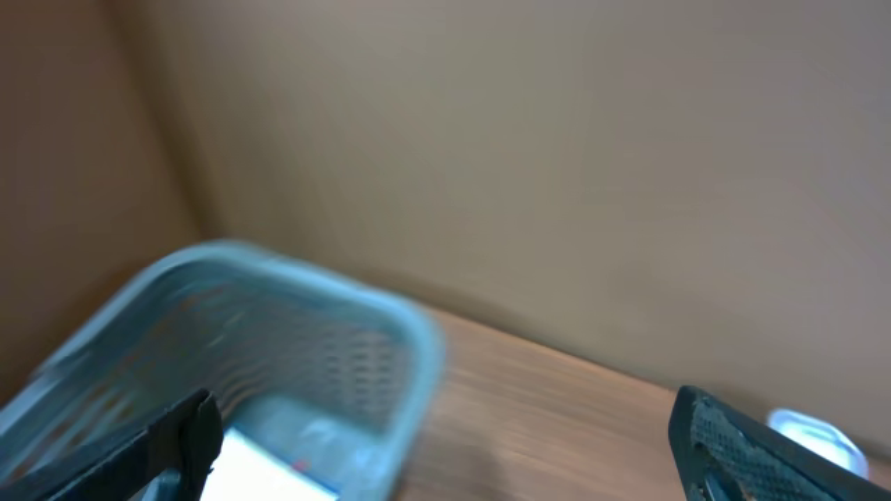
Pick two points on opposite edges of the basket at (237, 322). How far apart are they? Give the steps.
Actual size ≈ 31.9 cm
Edges: (49, 358), (437, 378)
Apparent size = √((437 − 49)² + (378 − 358)²) = 389 px
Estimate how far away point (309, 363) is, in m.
0.51
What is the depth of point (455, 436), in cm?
62.1
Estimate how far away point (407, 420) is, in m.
0.35
